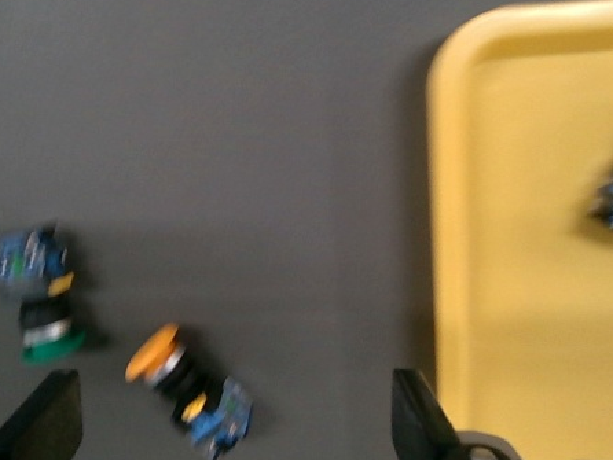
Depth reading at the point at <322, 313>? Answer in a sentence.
I'd estimate 0.335 m.
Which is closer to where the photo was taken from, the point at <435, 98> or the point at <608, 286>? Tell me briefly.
the point at <435, 98>
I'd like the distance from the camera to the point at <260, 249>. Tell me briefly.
About 0.325 m.
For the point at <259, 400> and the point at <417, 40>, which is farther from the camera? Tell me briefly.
Farther: the point at <259, 400>
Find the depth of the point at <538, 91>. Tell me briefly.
Roughly 0.300 m from the viewpoint.
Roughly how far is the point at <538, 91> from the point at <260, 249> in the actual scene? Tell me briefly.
Roughly 0.181 m.
